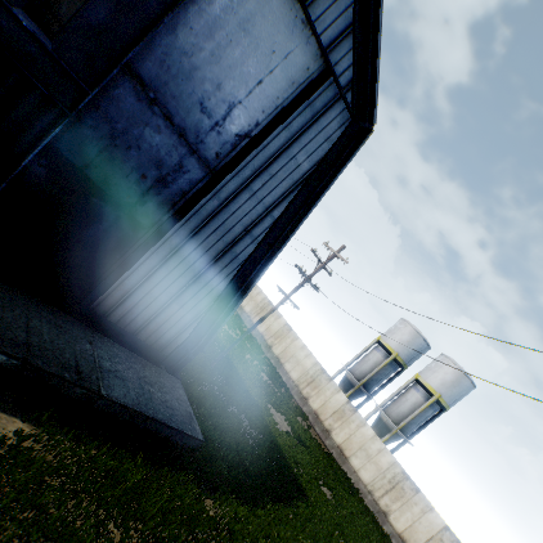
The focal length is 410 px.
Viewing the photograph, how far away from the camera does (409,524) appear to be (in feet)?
81.8

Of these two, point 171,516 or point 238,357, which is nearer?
point 171,516

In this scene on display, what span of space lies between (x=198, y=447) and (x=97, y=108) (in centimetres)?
1017

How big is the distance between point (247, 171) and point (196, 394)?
9.48 metres

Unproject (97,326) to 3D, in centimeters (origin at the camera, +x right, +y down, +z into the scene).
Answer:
(-570, 183, 1320)

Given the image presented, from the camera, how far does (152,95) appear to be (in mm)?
10980

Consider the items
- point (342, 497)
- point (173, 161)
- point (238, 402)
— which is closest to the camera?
point (173, 161)

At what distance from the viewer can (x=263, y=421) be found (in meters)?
21.5

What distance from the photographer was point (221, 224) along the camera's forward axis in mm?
13573

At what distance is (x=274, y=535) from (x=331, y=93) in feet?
48.0

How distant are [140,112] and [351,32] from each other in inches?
249

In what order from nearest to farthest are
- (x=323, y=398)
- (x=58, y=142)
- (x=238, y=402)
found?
(x=58, y=142) < (x=238, y=402) < (x=323, y=398)

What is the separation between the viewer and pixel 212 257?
552 inches

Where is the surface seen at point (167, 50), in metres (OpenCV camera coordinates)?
(-2.52, -5.23, 10.69)

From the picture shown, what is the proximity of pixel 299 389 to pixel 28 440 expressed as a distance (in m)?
29.0

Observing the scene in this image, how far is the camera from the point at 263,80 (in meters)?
12.0

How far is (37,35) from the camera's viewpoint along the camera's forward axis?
30.5 ft

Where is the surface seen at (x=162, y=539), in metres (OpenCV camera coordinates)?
(-2.48, 6.11, 8.61)

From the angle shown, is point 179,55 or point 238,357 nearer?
point 179,55

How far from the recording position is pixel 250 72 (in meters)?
11.8

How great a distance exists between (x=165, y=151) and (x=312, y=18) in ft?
17.1

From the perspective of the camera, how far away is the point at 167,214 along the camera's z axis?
1260 cm

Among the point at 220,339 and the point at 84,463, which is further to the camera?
the point at 220,339
